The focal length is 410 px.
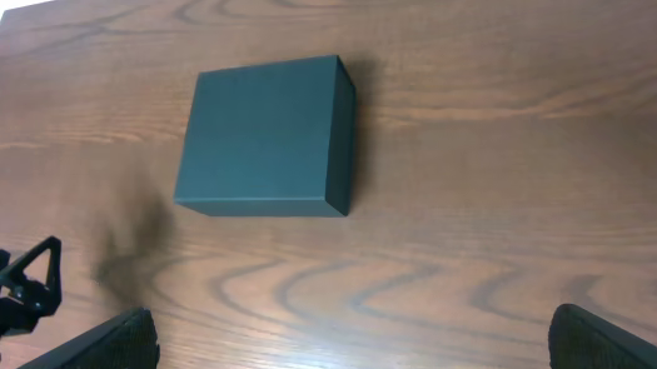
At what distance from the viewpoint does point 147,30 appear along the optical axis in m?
0.759

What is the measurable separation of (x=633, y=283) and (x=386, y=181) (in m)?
0.278

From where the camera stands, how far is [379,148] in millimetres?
523

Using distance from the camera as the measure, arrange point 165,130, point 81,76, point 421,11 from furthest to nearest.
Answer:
1. point 81,76
2. point 165,130
3. point 421,11

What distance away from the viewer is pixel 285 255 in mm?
521

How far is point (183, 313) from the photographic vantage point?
546 millimetres

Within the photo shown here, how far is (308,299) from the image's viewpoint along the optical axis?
1.616 ft

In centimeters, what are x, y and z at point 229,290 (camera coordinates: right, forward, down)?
(-12.8, 53.3, 13.9)

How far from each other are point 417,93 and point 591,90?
0.201 meters

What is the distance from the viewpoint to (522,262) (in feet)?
1.386

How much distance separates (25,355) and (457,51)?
75.8cm

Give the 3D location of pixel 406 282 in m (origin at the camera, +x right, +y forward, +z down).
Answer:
(0.089, 0.459, 0.111)

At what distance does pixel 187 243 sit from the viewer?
580mm

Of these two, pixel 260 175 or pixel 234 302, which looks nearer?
pixel 260 175

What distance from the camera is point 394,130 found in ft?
1.714

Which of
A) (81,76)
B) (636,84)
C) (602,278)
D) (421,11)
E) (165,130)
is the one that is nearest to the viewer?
(602,278)

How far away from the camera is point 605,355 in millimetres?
71

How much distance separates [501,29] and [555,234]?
27.2cm

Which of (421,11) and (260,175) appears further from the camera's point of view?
(421,11)

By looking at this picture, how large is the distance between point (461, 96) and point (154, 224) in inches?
18.45

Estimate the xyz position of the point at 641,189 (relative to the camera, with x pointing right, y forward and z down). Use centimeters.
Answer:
(32.5, 40.3, 0.5)

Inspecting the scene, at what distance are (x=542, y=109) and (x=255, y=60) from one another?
0.420 metres

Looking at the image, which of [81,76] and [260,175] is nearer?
[260,175]
